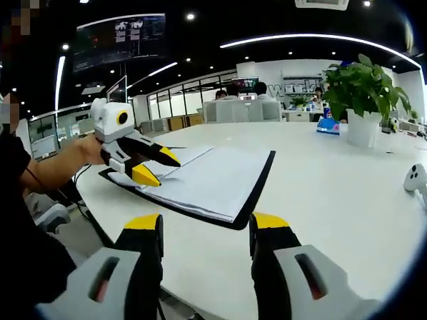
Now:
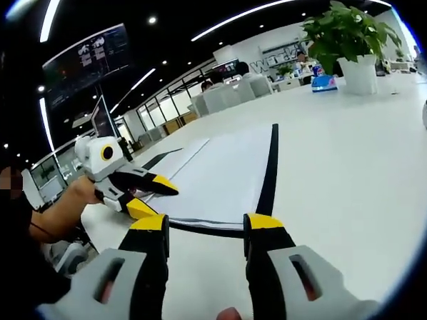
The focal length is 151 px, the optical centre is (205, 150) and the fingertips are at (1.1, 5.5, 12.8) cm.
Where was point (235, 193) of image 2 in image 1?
[228, 195]
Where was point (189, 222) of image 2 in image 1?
[187, 207]
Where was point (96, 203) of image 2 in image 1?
[98, 164]
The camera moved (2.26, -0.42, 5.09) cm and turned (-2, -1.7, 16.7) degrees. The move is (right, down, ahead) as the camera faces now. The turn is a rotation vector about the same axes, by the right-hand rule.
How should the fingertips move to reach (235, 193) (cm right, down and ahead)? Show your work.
Match in image 1: (228, 195)
Lens distortion: small
Without the rotation = (228, 195) rotated by (2, 1.7, -16.7) degrees = (244, 181)
Disparity in y = 181 - 193 = -12 px
Pixels from centre = 181 - 150 = 31 px
Depth = (focal length · move down - pixels from centre · move ahead) / disparity = (151 · (-0.42) - 31 · 5.09) / (-12) = (-63.42 - 157.79) / (-12) = -221.21 / (-12) = 18.4 cm
Right of the camera ≈ 3.9 cm
Down from the camera ≈ 5.5 cm
From the fingertips = (right, down, depth) - fingertips = (3.9, 5.5, 18.4) - (1.1, 5.5, 12.8) = (2.8, 0.0, 5.6) cm
Would the fingertips close on that exact spot? no
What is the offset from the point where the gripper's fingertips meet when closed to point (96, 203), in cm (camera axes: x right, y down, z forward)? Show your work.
Match in image 1: (98, 164)
Lens distortion: too large to triangulate
Depth ≈ 22.4 cm
Right of the camera ≈ -21.6 cm
Down from the camera ≈ 10.4 cm
From the fingertips = (right, down, depth) - fingertips = (-21.6, 10.4, 22.4) - (1.1, 5.5, 12.8) = (-22.7, 4.9, 9.6) cm
Would the fingertips close on that exact spot? no
